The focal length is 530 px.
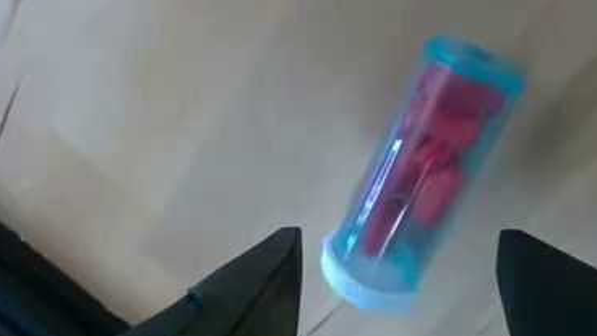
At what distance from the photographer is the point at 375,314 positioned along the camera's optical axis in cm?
15.5

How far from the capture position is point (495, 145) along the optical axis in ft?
0.398

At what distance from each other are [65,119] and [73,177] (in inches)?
0.79

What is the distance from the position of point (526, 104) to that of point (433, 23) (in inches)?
1.11

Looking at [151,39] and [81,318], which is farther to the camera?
[81,318]

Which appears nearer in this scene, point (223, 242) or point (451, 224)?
point (451, 224)

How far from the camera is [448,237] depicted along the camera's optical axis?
136 millimetres

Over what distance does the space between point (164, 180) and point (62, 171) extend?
39mm

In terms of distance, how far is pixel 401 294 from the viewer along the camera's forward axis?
137 mm

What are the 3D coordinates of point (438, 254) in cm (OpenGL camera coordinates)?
(3.8, -2.3, -13.8)

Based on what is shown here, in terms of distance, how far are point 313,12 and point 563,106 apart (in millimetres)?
62

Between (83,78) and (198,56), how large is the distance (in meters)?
0.041

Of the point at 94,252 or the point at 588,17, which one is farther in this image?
the point at 94,252

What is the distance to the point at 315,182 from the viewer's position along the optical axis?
14.5 cm

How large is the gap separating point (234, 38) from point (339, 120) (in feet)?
0.113

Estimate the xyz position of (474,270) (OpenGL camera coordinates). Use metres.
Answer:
(0.047, -0.027, -0.136)

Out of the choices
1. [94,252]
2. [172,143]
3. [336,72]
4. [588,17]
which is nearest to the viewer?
[588,17]

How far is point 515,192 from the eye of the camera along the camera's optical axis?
0.407 ft

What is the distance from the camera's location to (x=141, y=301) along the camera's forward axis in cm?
19.0

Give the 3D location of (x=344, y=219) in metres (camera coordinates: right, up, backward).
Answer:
(0.013, -0.014, -0.145)

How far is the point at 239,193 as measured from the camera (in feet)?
0.514

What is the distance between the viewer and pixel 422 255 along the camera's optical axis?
0.134m

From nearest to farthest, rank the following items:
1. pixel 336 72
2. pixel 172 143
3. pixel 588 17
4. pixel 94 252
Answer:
pixel 588 17 → pixel 336 72 → pixel 172 143 → pixel 94 252
